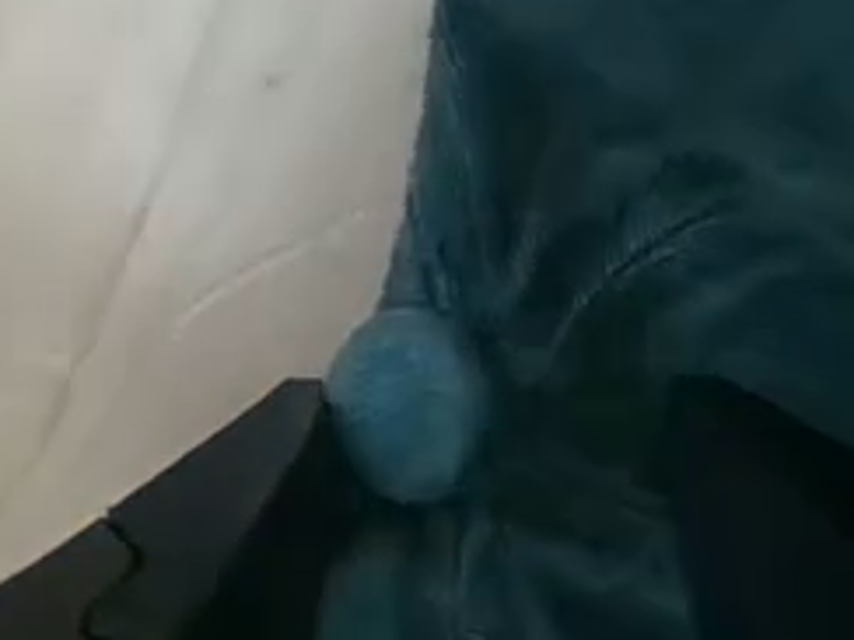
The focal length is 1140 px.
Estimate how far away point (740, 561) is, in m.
0.077
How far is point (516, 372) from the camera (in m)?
0.103
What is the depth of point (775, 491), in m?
0.077
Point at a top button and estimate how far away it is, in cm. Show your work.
Pixel: (404, 396)
Edge pixels: (368, 321), (450, 486)
Size in the image = √((450 − 368)² + (486 − 321)²) = 184 px
Real size ≈ 1.6 cm
Distance = focal length × real size / size in the image = 1140 × 1.6 / 184 = 9.9 cm
